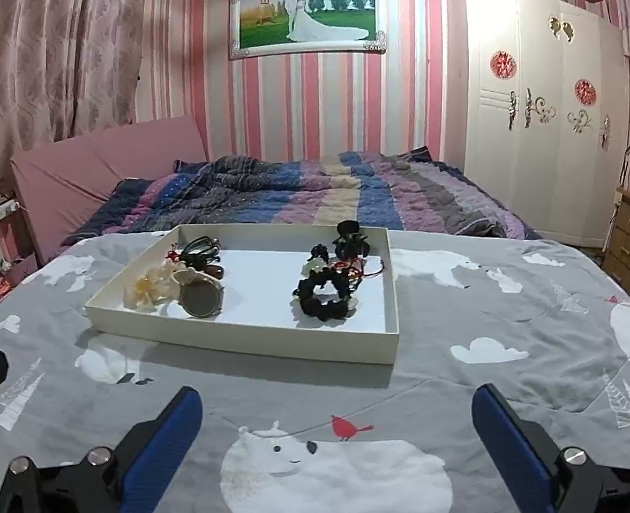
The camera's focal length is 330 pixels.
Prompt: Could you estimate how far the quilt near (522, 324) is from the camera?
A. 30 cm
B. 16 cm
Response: A

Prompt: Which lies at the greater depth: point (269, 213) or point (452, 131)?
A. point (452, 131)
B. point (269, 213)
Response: A

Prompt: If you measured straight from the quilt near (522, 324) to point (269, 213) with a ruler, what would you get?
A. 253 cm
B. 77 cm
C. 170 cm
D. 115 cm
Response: D

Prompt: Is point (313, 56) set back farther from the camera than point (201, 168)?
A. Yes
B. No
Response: A

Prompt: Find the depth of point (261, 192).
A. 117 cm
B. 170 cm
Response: B

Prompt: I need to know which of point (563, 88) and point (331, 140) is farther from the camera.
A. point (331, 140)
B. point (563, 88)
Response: A

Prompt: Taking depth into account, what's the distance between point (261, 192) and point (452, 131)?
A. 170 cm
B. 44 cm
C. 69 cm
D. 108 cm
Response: A

